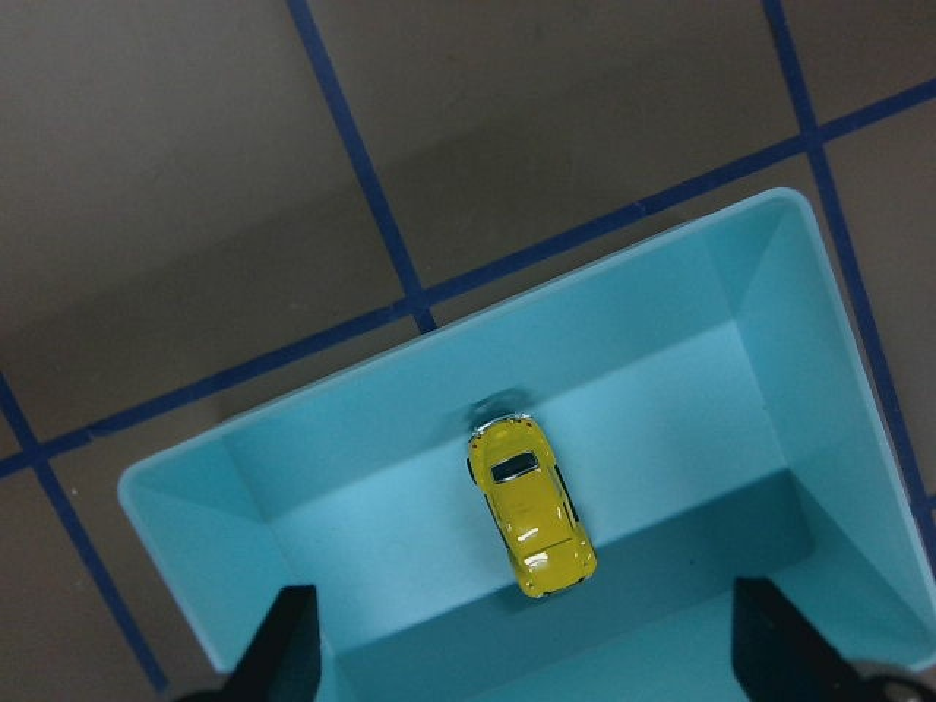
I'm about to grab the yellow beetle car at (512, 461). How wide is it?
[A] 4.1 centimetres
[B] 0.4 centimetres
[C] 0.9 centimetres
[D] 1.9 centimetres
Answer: A
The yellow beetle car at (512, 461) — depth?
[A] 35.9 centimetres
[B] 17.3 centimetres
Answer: A
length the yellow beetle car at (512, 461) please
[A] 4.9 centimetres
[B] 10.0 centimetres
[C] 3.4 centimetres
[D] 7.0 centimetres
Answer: B
